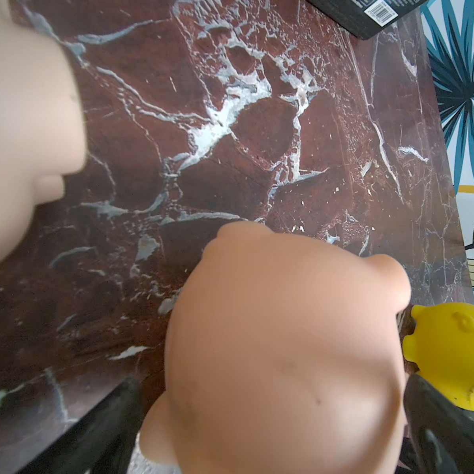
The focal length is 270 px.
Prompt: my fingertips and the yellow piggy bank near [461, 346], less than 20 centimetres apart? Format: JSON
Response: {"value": false}

